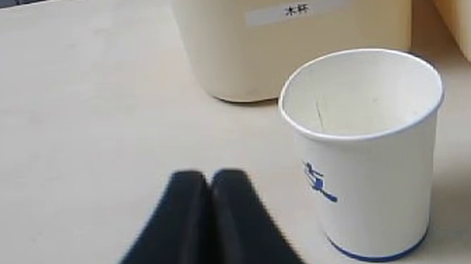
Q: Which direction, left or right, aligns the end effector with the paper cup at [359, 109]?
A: Right
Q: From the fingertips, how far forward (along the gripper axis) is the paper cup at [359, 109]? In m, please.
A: 0.254 metres
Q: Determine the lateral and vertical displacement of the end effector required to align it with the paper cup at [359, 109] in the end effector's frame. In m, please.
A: Right: 0.090 metres, down: 0.103 metres
